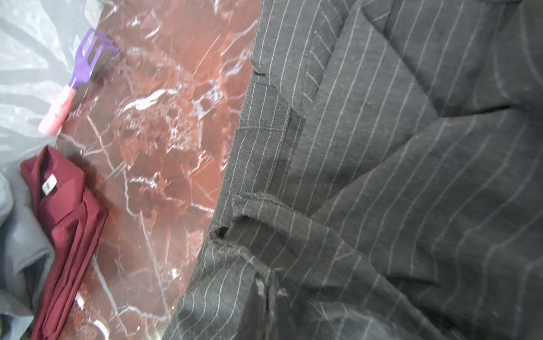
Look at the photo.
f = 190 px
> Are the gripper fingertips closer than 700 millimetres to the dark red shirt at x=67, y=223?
yes
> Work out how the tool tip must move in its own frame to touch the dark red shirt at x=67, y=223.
264 millimetres left, 87 millimetres down, 142 millimetres forward
